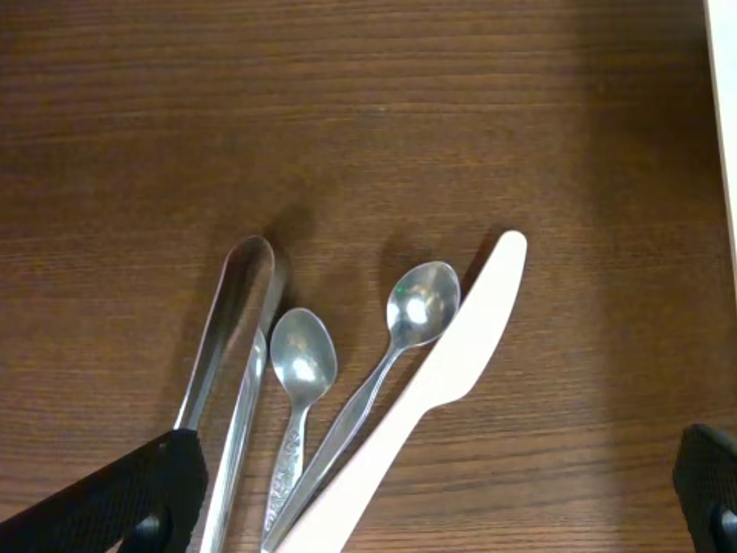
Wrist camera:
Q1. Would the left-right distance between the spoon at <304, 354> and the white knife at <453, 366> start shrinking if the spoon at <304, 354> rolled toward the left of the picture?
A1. no

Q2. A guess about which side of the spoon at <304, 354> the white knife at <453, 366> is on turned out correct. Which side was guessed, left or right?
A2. right

